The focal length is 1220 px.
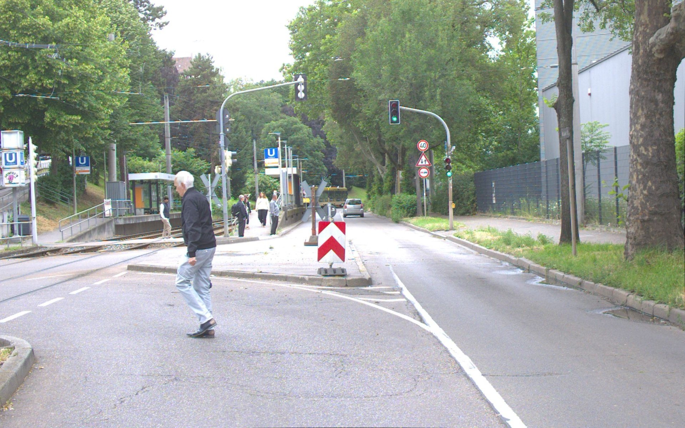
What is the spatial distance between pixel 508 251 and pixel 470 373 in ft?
71.7

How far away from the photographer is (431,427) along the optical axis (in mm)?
8235

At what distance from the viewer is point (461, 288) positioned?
21316 mm

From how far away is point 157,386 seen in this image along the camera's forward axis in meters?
9.77

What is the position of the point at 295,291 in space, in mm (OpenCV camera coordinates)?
(-722, 1320, 19883)

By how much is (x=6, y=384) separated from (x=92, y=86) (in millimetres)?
50341

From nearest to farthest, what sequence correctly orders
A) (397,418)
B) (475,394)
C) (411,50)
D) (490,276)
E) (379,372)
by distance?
1. (397,418)
2. (475,394)
3. (379,372)
4. (490,276)
5. (411,50)

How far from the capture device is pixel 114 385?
989 cm

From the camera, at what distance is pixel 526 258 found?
92.3ft

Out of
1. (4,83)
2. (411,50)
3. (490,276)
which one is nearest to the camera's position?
(490,276)

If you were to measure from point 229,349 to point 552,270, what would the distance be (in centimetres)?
1373

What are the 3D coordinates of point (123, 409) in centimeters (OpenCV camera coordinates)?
(-155, 143, 876)

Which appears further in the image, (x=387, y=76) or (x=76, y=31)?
(x=387, y=76)

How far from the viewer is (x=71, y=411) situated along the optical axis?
8.64 meters

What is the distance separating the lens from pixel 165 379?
10288mm

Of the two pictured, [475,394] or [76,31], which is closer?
[475,394]

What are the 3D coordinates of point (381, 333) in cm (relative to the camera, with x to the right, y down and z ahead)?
(47, 140, 1385)

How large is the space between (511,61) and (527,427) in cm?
7104

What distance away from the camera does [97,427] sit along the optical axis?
8.06 metres

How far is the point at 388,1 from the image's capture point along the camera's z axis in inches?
2950

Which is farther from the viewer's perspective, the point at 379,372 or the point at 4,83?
the point at 4,83

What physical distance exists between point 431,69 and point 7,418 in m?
58.8

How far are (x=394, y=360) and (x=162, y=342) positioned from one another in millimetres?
2752
